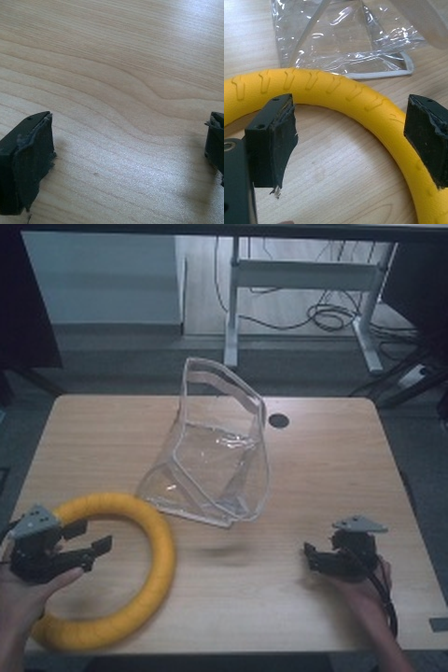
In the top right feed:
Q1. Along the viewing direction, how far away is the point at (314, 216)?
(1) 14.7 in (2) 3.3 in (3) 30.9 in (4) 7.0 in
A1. 4

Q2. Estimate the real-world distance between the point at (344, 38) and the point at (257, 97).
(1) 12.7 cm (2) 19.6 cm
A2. 2

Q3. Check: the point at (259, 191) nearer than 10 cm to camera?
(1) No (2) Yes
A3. 1

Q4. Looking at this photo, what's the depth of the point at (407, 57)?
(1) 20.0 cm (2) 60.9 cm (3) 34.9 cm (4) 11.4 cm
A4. 3

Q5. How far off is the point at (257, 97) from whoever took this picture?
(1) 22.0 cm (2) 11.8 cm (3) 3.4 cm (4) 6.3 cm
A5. 1

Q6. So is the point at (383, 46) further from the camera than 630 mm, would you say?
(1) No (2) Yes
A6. 1

